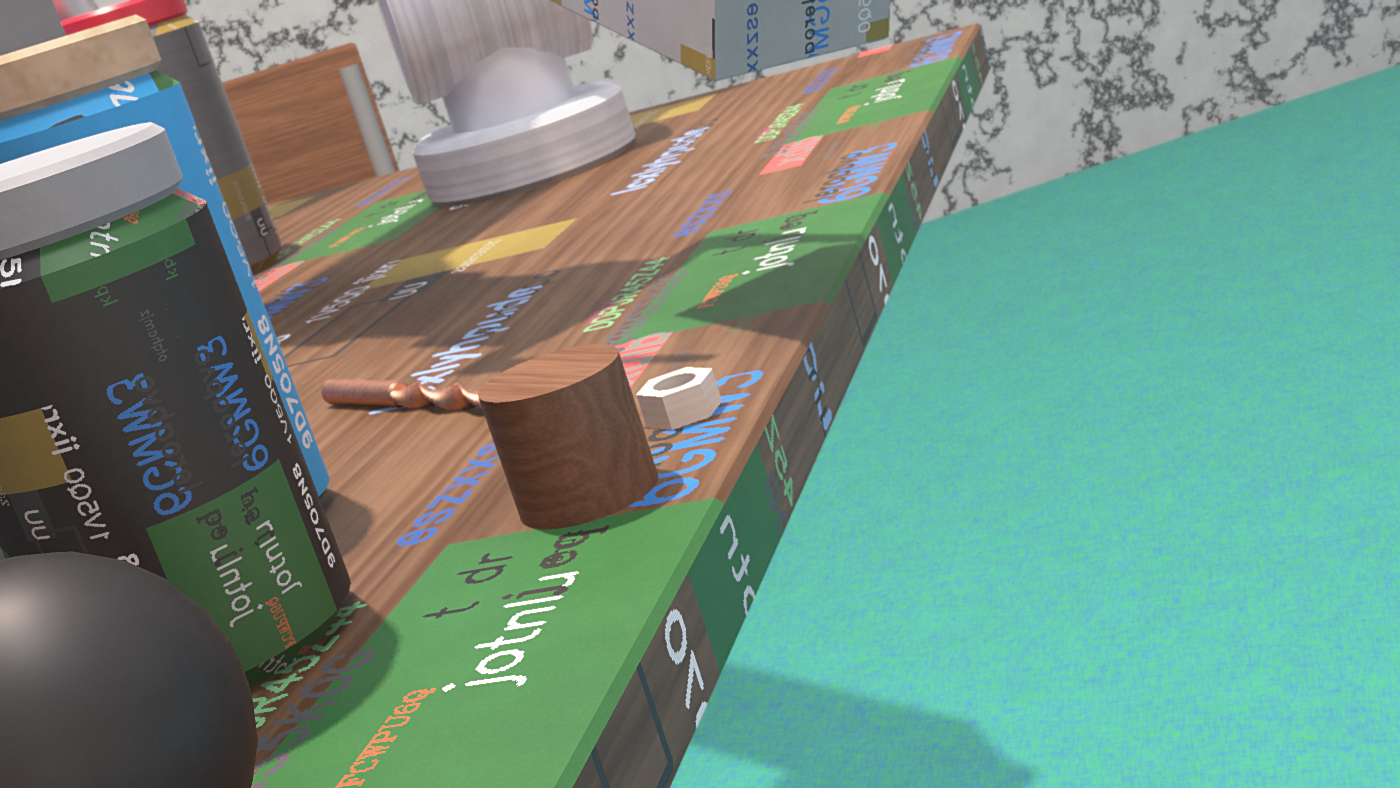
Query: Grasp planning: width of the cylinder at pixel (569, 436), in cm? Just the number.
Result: 3.6
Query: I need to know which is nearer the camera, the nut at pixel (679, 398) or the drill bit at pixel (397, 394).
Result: nut
